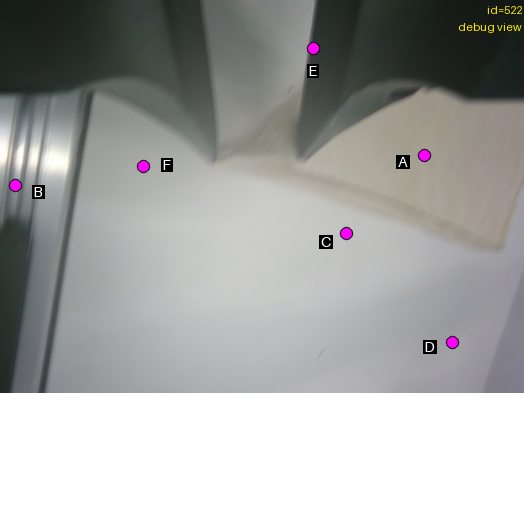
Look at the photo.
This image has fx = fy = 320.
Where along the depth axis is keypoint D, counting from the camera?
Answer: 43.2 centimeters
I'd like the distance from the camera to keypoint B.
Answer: 11.2 centimeters
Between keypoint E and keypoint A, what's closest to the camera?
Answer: Keypoint E
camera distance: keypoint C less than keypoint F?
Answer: No
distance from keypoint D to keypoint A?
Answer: 31.1 centimeters
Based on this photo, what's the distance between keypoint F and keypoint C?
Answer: 15.2 centimeters
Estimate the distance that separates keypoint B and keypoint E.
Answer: 11.7 centimeters
